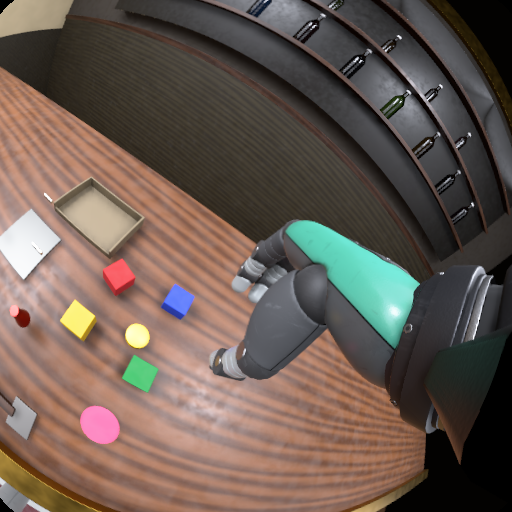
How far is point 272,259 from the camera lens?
0.629 feet

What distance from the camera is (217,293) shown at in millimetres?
569

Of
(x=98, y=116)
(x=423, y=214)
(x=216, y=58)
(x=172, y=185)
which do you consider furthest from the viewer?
(x=98, y=116)

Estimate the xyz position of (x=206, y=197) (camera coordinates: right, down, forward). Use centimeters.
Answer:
(-49.7, -58.7, 203.8)

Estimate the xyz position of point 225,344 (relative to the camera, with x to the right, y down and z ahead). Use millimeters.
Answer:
(-77, 223, 499)

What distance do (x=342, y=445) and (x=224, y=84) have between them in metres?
2.225

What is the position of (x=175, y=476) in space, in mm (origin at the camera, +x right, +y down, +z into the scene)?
(-164, 451, 241)

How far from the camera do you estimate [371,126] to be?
1.133m

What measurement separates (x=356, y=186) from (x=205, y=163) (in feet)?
4.449

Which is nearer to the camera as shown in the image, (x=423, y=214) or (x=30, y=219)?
(x=30, y=219)

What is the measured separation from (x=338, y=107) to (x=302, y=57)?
0.430 metres

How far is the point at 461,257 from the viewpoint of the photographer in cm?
166.0

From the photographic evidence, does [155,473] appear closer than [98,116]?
Yes

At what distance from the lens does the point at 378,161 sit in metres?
1.282

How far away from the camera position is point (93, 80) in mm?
1251

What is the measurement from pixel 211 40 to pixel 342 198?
69.27 inches

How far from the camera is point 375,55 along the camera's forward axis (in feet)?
2.547

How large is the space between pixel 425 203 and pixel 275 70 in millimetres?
1553

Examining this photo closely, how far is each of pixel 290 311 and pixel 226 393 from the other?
1.488 ft

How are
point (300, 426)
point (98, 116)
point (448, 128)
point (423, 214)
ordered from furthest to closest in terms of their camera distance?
point (98, 116), point (423, 214), point (448, 128), point (300, 426)

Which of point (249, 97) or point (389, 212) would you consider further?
point (389, 212)

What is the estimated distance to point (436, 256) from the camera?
69.90 inches

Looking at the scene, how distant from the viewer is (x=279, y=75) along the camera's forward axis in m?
1.061
